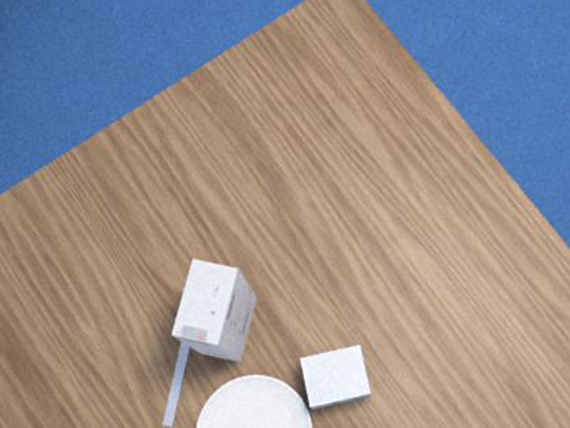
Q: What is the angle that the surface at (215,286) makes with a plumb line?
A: 90°
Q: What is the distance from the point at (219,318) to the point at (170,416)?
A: 9 inches
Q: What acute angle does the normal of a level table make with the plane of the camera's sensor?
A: 73°
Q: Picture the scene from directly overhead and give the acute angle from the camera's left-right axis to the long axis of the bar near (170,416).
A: 79°
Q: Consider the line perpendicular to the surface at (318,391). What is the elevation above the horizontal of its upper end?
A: 90°
